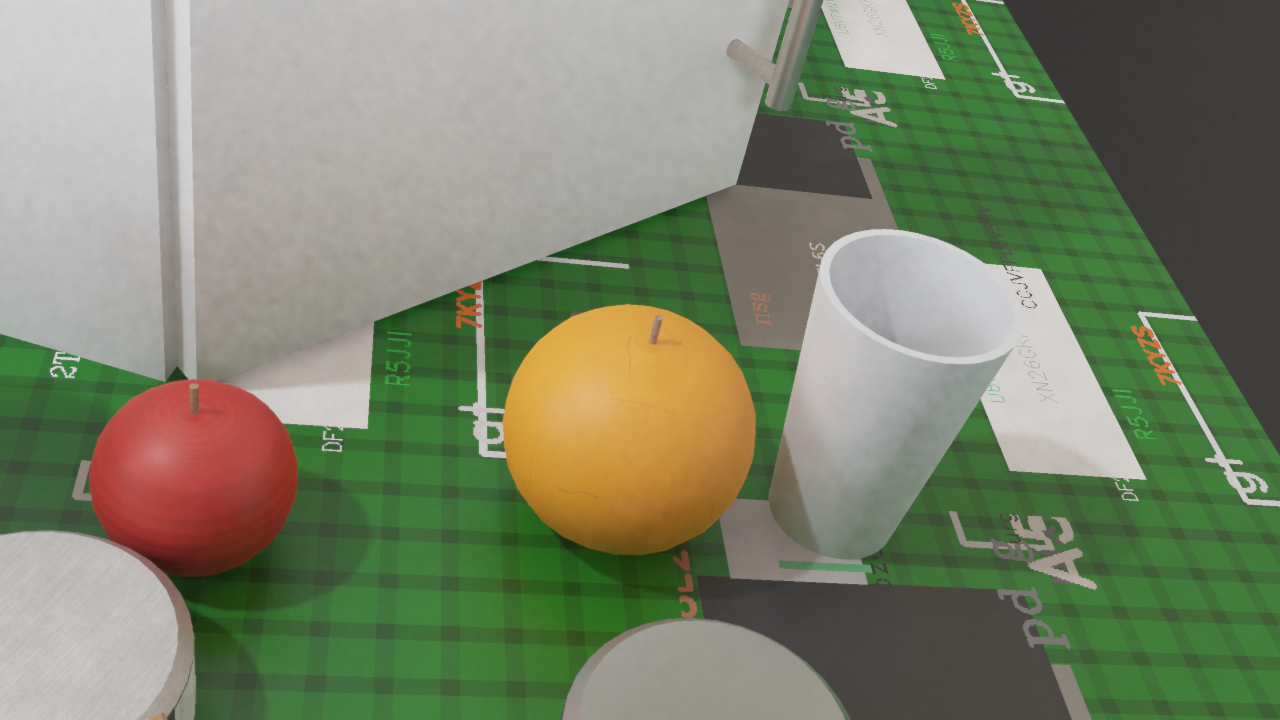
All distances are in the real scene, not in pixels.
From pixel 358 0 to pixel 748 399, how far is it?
174 millimetres

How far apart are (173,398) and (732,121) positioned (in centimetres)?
29.5

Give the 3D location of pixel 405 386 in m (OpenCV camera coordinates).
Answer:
(-0.086, 0.010, 0.508)

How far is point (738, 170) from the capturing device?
2.103ft

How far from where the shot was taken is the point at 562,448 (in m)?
0.42

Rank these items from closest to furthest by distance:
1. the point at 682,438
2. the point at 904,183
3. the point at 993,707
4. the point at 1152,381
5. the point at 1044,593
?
the point at 682,438
the point at 993,707
the point at 1044,593
the point at 1152,381
the point at 904,183

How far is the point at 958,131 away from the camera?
2.402 feet

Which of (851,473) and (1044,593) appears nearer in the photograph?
(851,473)

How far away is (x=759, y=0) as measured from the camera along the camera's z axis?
0.57 m

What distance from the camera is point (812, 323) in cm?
44.2

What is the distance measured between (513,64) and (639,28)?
0.06 meters

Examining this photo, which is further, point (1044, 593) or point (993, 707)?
point (1044, 593)

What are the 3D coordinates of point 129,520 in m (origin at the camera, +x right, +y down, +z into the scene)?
(-0.145, 0.046, 0.395)

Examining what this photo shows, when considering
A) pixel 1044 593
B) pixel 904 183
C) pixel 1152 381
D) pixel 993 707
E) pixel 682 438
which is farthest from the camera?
pixel 904 183

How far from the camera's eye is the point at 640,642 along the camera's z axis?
0.40m

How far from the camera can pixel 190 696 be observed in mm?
374

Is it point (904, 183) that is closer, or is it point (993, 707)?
point (993, 707)

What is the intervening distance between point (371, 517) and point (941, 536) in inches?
8.01

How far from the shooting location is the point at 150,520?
0.39 metres

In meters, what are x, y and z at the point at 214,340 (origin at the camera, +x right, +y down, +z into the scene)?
(-0.145, -0.007, 0.474)

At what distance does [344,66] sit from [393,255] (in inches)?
3.54

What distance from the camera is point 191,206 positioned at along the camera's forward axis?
0.43m

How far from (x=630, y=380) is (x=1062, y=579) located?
7.40 inches
